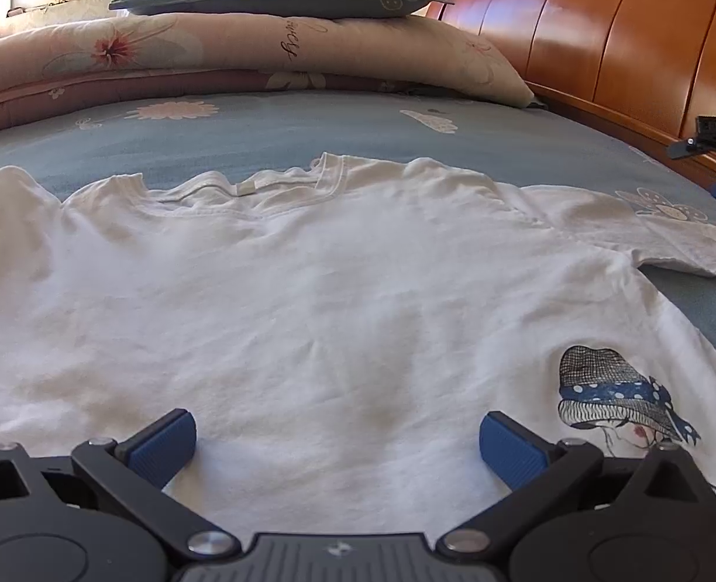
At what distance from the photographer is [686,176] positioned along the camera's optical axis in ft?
2.212

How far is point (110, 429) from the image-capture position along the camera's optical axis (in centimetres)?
13.5

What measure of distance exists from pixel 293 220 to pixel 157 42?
623mm

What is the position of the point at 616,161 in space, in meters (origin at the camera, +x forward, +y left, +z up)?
(0.631, -0.445, 0.226)

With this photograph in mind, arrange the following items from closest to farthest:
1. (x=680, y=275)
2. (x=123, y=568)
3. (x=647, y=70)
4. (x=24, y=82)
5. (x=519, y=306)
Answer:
(x=123, y=568)
(x=519, y=306)
(x=680, y=275)
(x=24, y=82)
(x=647, y=70)

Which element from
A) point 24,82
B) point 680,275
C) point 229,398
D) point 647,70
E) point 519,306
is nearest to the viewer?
point 229,398

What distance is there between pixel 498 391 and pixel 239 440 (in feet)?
0.341

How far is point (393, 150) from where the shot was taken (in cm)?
45.8

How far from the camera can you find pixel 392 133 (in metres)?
0.525

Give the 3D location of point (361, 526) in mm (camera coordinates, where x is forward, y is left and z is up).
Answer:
(118, -2, -71)

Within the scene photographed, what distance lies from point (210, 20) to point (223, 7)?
0.346ft

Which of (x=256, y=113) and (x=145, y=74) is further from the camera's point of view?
(x=145, y=74)

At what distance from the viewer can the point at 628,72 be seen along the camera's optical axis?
76.6 cm

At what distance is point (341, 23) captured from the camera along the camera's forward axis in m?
0.782

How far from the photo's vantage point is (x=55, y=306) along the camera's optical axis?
18.8 cm

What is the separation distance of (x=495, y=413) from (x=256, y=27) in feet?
2.645

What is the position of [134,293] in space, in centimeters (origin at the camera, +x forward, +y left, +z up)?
(20.6, 11.6, 0.0)

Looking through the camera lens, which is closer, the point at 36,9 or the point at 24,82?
the point at 24,82

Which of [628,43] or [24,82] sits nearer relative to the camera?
[24,82]

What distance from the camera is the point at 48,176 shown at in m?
0.340

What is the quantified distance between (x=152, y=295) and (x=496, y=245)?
0.712 feet

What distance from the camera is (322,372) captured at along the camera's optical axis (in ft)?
0.564

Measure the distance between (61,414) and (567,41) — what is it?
49.20 inches
